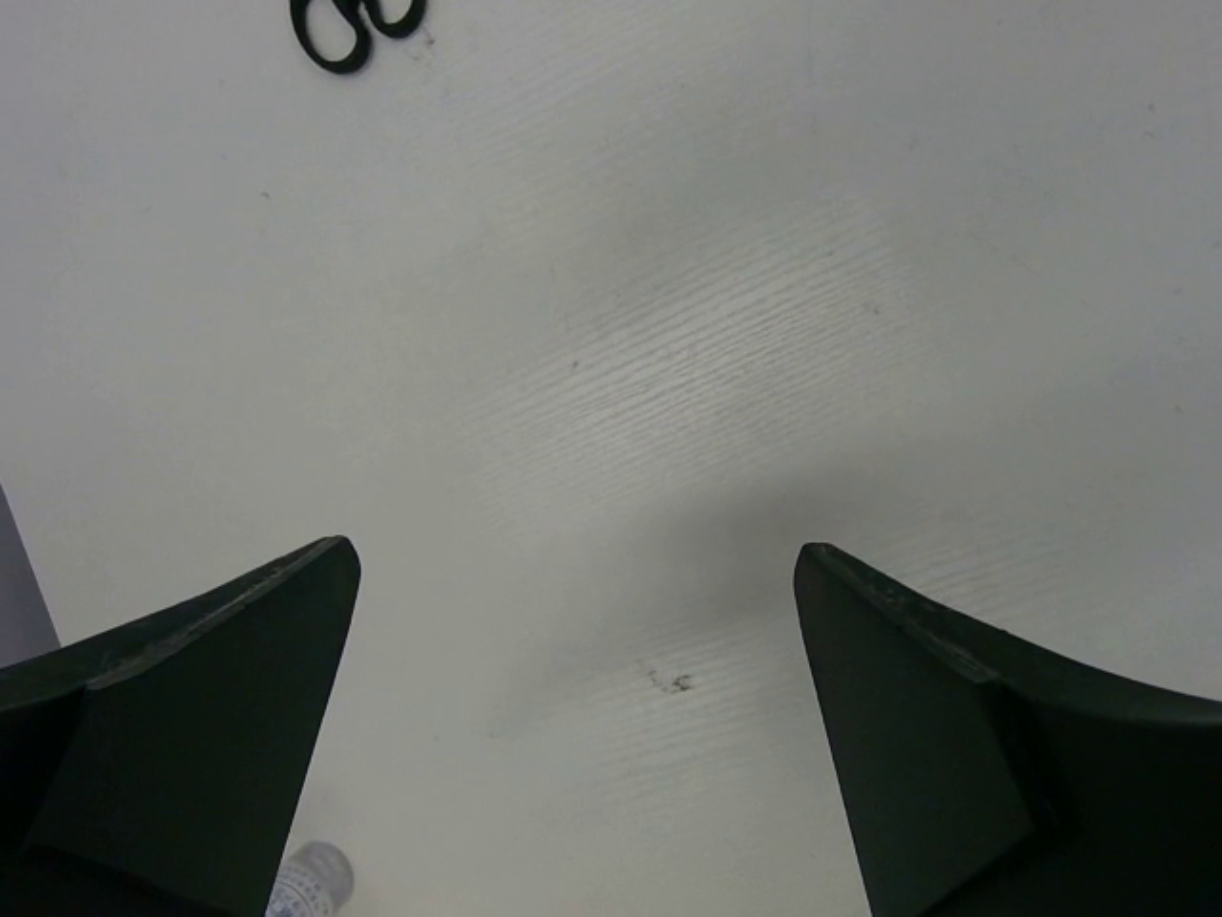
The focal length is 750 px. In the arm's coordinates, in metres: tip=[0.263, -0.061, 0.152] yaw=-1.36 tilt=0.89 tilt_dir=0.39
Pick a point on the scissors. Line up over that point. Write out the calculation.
Scissors: pixel (354, 65)
Going straight down, the gripper lands at: (670, 508)
Error right in the image ~ -0.129 m
Error up in the image ~ 0.180 m
Image right, in the arm's axes = (cos(yaw), sin(yaw)) = (cos(-1.36), sin(-1.36)) = (0.209, -0.978)
Image up, in the arm's axes = (-sin(yaw), cos(yaw)) = (0.978, 0.209)
Move = error right * image right + error up * image up = -0.129 * (0.209, -0.978) + 0.180 * (0.978, 0.209) = (0.149, 0.164) m
Goal = tip + move = (0.263, -0.061) + (0.149, 0.164) = (0.412, 0.103) m
Distance to move = sqrt(0.149**2 + 0.164**2) = 0.222 m
Already lined up (within 0.02 m)? 0.222 >= 0.02, so no
